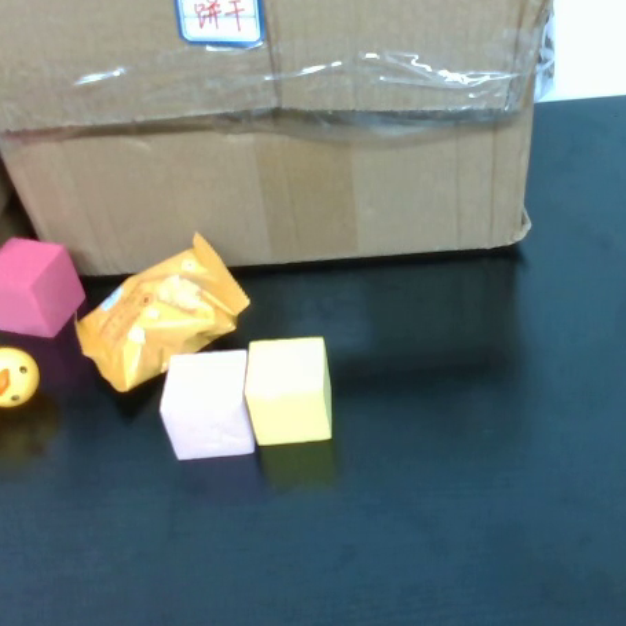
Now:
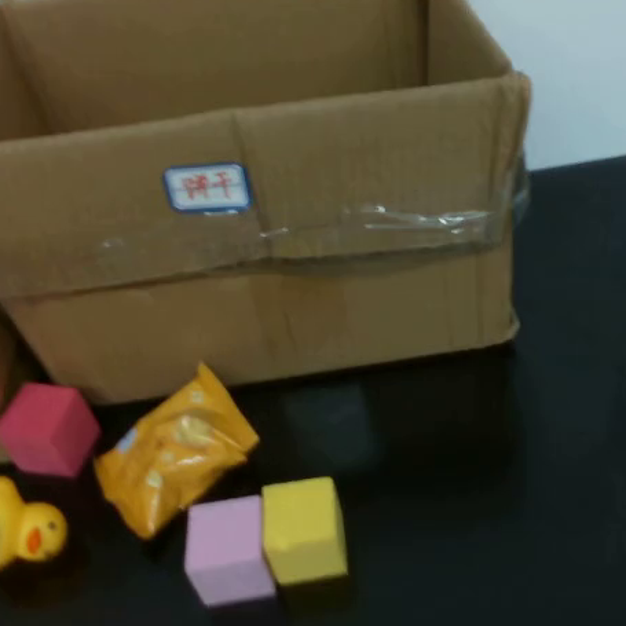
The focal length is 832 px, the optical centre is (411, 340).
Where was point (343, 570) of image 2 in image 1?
[327, 434]
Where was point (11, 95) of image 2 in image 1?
out of view
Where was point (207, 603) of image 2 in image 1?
[179, 456]
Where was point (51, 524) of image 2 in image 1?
[22, 369]
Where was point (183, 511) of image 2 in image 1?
[164, 370]
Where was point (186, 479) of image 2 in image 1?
[170, 340]
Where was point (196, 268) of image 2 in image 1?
[199, 114]
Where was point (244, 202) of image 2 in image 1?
[256, 37]
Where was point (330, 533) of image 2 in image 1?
[318, 387]
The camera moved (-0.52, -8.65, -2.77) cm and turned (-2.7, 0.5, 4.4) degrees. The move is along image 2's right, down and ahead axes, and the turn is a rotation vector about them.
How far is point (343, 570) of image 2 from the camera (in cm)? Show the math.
Same point in image 1: (327, 434)
Lens distortion: small
Without the rotation = (327, 434) rotated by (2.7, -0.5, -4.4) degrees = (326, 401)
Shift in y = 401 − 570 = -169 px
Pixels from centre = 401 − 340 = 61 px
Depth = (focal length × move down − pixels from centre × move ahead) / shift = (832 × (-8.65) − 61 × (-2.77)) / (-169) = (-7196.8 − (-168.97)) / (-169) = -7027.83 / (-169) = 41.6 cm
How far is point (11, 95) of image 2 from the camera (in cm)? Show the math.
Same point in image 1: out of view, so can't triangulate
Estimated depth ≈ 50.7 cm
